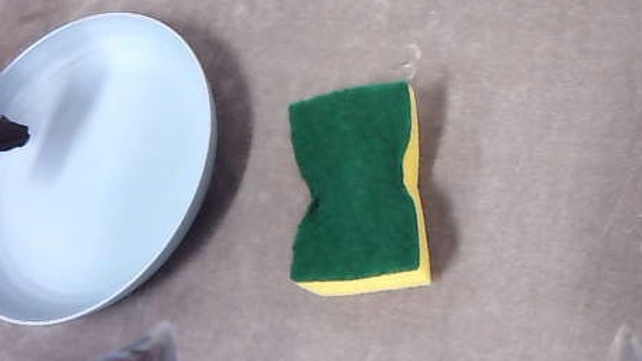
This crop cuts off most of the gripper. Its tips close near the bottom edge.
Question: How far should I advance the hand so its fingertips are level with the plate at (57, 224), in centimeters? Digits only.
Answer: 26.5

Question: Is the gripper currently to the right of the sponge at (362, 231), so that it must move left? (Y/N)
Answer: Y

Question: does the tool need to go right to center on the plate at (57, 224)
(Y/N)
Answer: N

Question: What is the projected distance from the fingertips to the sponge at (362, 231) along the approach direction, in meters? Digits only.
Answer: 0.166

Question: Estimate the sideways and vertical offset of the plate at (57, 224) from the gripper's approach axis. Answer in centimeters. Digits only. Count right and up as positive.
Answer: [-21.7, -7.6]

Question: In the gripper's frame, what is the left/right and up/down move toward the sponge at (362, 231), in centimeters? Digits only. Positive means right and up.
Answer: [-1.7, -4.1]

